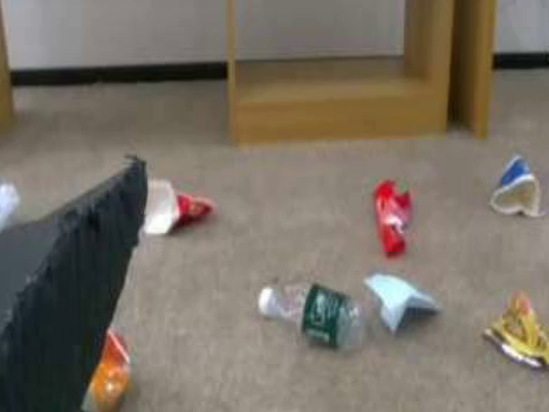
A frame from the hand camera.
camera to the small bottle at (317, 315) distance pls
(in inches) 30.9 inches
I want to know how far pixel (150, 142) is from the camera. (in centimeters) 154.1 centimeters
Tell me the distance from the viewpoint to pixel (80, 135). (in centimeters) 159.4 centimeters
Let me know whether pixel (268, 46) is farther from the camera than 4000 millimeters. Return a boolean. false
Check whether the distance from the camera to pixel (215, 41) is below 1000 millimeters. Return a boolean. false
